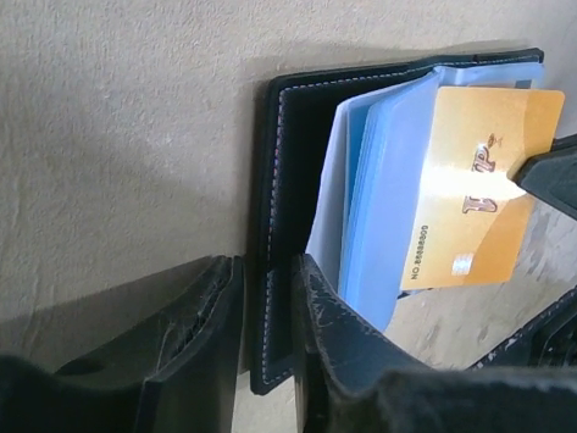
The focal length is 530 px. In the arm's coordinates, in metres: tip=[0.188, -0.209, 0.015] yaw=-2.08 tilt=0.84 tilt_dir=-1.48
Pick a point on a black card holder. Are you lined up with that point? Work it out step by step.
Black card holder: pixel (305, 96)
Where the gripper would land, going straight down: (253, 258)
Gap right in the image ≈ 0.016 m
Gap up in the image ≈ 0.045 m
Image right, in the arm's axes = (cos(yaw), sin(yaw)) = (cos(-2.08), sin(-2.08)) = (-0.487, -0.873)
Image up, in the arm's axes = (-sin(yaw), cos(yaw)) = (0.873, -0.487)
Move = gap right × image right + gap up × image up = 0.016 × (-0.487, -0.873) + 0.045 × (0.873, -0.487) = (0.031, -0.036) m
Target = tip + move = (0.188, -0.209) + (0.031, -0.036) = (0.219, -0.245) m
Distance to move = √(0.031² + (-0.036)²) = 0.048 m
Lined up (within 0.02 m)? 0.048 ≥ 0.02, so no
